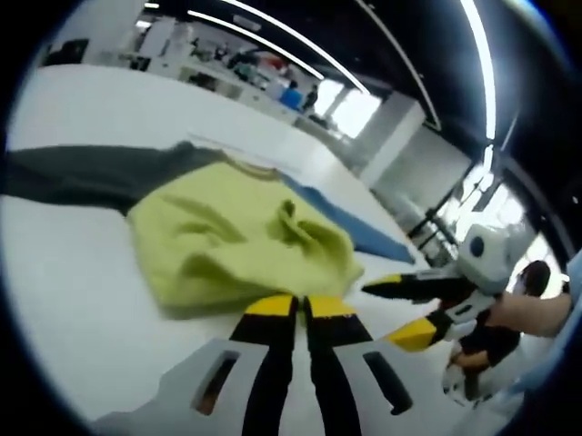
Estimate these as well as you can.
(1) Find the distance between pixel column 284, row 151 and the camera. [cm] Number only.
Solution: 54.0
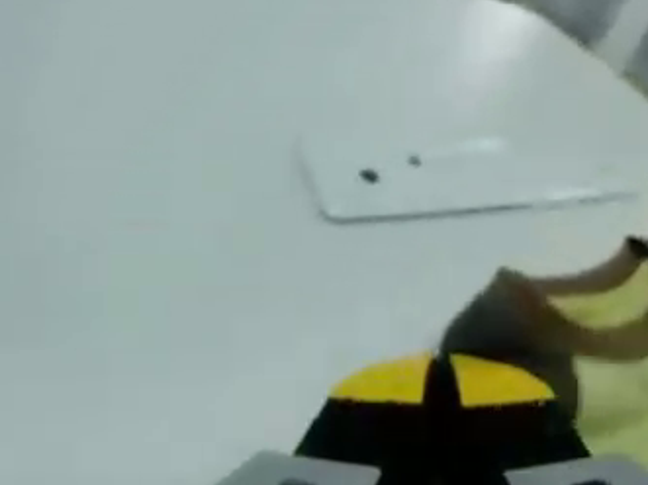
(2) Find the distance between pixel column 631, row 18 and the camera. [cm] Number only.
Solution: 269.6
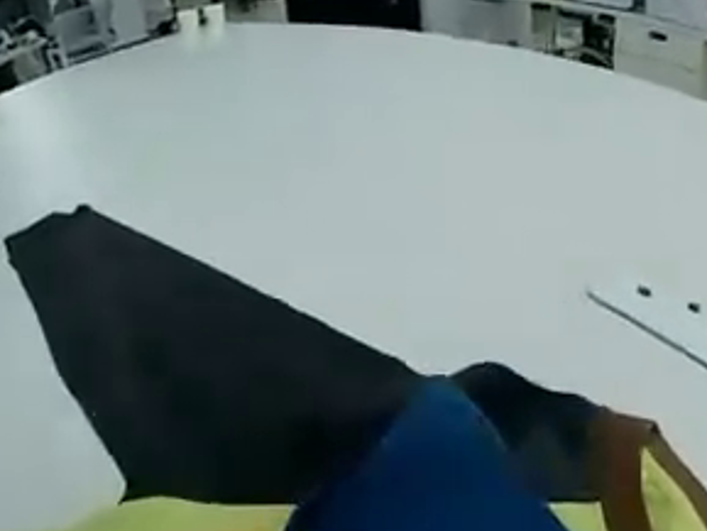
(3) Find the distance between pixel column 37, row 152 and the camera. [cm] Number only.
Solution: 59.1
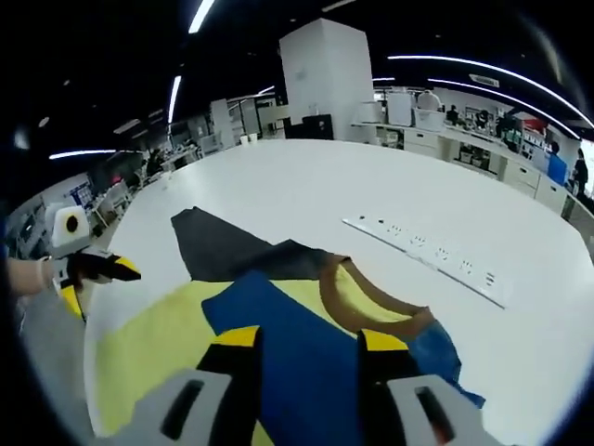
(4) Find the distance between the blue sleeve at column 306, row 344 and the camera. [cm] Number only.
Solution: 16.3
